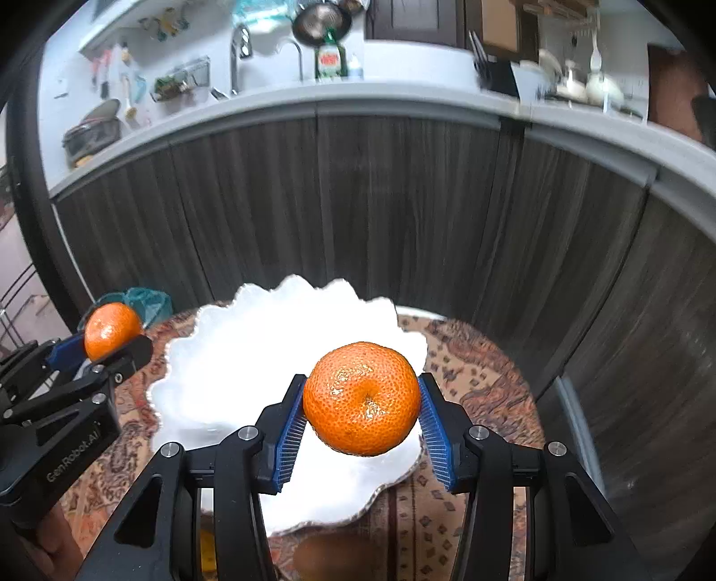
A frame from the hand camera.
Say the depth of the point at (423, 526). (in centimeters) 18.2 centimetres.
Please estimate how far the point at (524, 299) lies from the point at (423, 526). (in centimeters) 47.1 centimetres.
Where along the depth axis is the point at (523, 401), counting from the camera in centimeters? 27.4 centimetres.
Estimate the camera's range to the point at (342, 461). (in centimeters) 23.1 centimetres.
How far away does the point at (262, 305) sit from the point where this was shot in centimeters? 33.3 centimetres.
Find the depth of the point at (136, 214). (in centimeters) 61.0 centimetres.
